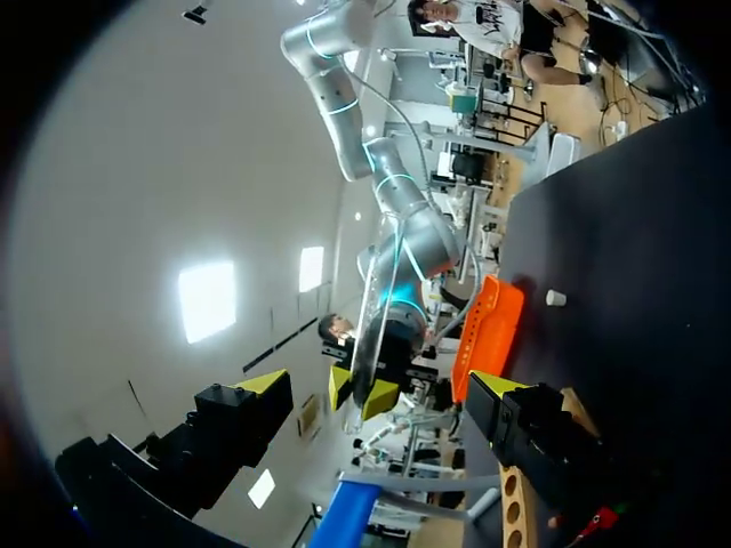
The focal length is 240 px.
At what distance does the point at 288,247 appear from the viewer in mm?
2749

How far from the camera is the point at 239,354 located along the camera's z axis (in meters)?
2.117

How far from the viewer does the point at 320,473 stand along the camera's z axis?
12.084 feet

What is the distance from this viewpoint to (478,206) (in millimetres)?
1594

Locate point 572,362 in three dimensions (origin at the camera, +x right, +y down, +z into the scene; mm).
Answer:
(242, 95, 217)

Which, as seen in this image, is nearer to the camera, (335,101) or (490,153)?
(335,101)

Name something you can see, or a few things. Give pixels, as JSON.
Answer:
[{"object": "held tube", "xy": [368, 331]}]

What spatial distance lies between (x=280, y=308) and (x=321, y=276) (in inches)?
43.75

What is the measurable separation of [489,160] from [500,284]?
4.961 metres

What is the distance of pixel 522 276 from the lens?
1.522 feet

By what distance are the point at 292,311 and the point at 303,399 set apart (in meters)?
1.669

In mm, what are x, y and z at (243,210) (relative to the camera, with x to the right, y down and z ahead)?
(-1225, -692, 1909)

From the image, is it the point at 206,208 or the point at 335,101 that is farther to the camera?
the point at 206,208

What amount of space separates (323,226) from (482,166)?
2.738 m

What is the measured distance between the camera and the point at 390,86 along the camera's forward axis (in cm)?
462.5

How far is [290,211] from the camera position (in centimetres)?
265.0

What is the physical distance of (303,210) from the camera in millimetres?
2904

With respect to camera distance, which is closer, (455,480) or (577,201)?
(577,201)
